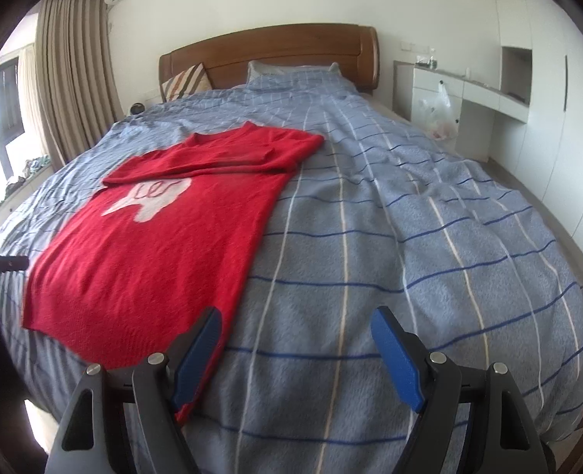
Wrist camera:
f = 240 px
By what amount is the checked bedspread at pixel x=408, y=251 deeper than pixel x=238, y=442?
A) 0.702 m B) 0.165 m C) 0.080 m D) 0.340 m
=> C
Determine whether pixel x=471, y=360 is positioned farther from the camera than pixel x=117, y=183.
A) Yes B) No
=> B
Is it pixel x=145, y=121 or pixel x=321, y=393 that's farther from the camera?
A) pixel x=145, y=121 B) pixel x=321, y=393
=> A
What's the range from the camera to pixel x=246, y=167?
A) 0.294 m B) 0.939 m C) 0.638 m D) 0.433 m
=> A
Tell me the distance from the camera to pixel x=175, y=188.
A) 0.082 m B) 0.125 m C) 0.286 m D) 0.189 m
=> C
Between the checked bedspread at pixel x=408, y=251 and pixel x=471, y=360, what's the distance?
A) 0.103 m B) 0.066 m
=> A
